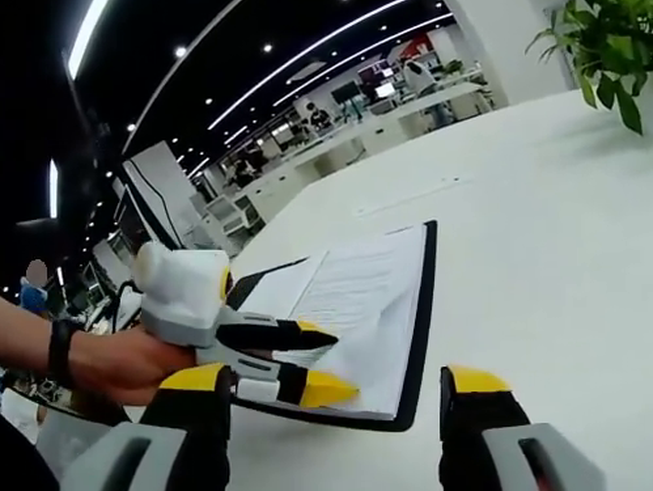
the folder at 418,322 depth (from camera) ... 10.3 inches
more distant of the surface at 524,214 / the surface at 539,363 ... The surface at 524,214
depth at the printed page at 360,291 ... 13.8 inches
